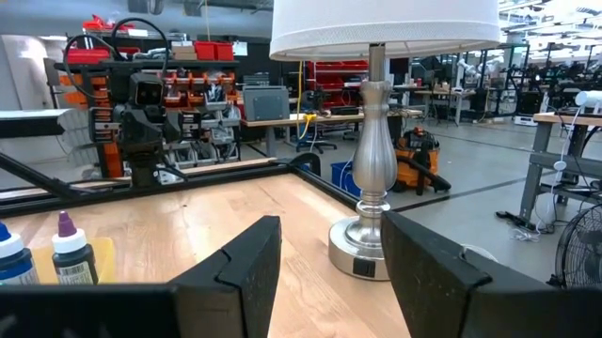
> Along the hand's own axes, what displacement gets it to the small bottle at pixel (73,253)?
A) 25 cm right; 13 cm down; 16 cm forward B) 25 cm right; 13 cm up; 16 cm forward C) 25 cm left; 13 cm down; 16 cm forward D) 25 cm left; 13 cm up; 16 cm forward
C) 25 cm left; 13 cm down; 16 cm forward
> The lamp at pixel (331,29): how far in front of the fingers, along the direction the hand points?
A) 4 cm B) 41 cm C) 19 cm D) 9 cm
C) 19 cm
> Follow the gripper's pointing line: does it get within 4 cm of the lamp at pixel (331,29)?
A) No B) Yes
A) No
